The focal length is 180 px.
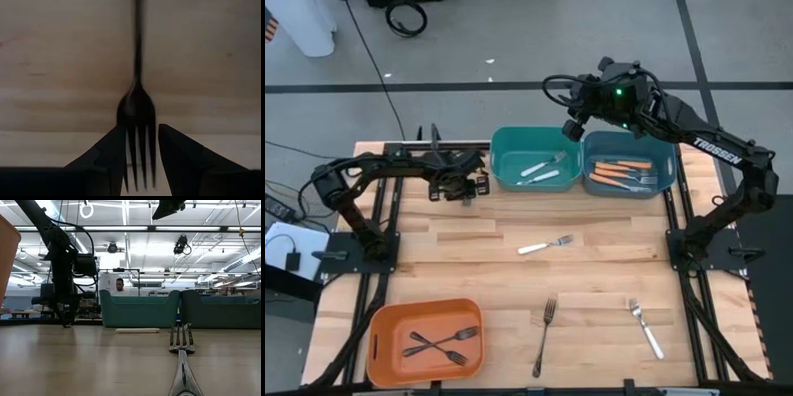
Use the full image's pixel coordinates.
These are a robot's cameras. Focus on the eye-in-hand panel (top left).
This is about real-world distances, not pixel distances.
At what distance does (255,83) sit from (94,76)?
0.351 feet

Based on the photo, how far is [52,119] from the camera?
0.353 feet

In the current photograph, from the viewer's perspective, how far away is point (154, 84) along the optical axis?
0.371 ft

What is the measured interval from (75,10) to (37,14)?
20 millimetres

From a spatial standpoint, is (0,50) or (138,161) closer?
(0,50)

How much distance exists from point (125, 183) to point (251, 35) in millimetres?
127

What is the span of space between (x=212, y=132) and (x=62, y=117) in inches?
3.92

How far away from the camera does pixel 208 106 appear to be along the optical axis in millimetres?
121

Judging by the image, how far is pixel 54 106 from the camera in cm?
10.6

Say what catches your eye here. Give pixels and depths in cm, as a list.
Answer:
- black fork (138, 111): 11.5 cm

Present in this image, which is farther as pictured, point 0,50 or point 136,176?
point 136,176

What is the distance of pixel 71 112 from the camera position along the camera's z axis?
10.8cm

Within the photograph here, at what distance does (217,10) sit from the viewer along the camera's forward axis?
0.11m

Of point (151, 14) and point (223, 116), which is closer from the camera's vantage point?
point (151, 14)

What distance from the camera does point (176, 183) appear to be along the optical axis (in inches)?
3.01

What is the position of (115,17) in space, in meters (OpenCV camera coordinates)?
(-0.009, -0.045, 0.102)

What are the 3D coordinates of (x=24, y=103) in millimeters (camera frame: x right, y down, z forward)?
(-61, 3, 103)

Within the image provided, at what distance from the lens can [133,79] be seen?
11.0 centimetres
